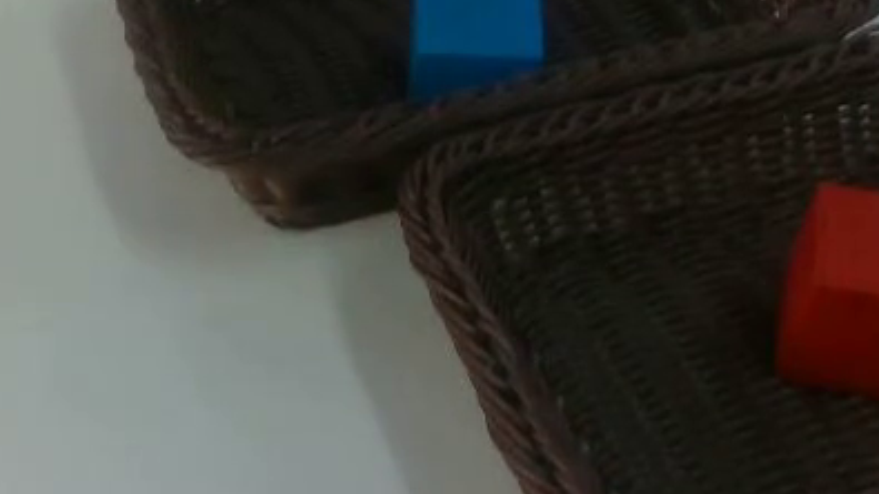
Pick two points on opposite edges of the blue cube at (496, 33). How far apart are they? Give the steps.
Actual span ≈ 5.1 cm
Edges: (410, 33), (544, 33)
Apparent span = 544 − 410 = 134 px
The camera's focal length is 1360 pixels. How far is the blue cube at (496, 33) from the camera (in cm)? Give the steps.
Depth = focal length × actual span / apparent span = 1360 × 5.1 / 134 = 51.8 cm
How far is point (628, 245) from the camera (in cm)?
51.8
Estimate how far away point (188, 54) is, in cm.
56.6
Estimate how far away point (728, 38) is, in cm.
51.4
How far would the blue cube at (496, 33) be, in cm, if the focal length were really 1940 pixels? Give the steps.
Depth = focal length × actual span / apparent span = 1940 × 5.1 / 134 = 73.8 cm
